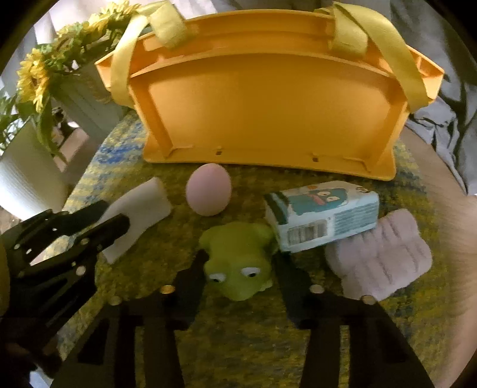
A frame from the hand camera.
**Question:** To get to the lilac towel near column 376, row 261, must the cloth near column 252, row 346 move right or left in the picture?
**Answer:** Right.

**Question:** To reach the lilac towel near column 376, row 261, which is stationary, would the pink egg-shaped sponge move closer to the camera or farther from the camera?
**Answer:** Closer.

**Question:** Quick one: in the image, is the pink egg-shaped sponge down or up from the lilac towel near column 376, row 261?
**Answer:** Up.

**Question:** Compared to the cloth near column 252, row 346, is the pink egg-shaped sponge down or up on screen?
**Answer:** Up.

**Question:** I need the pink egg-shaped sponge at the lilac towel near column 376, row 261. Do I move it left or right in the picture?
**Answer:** Right.

